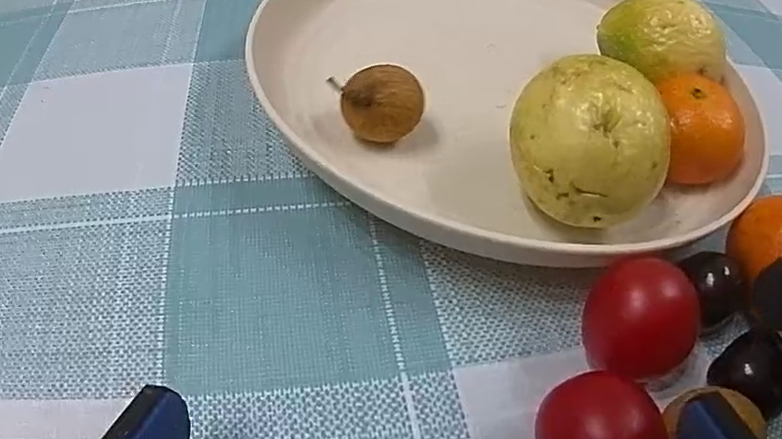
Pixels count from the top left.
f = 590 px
Side to side, the width of the brown longan at (381, 104) is about 1.0 inches.
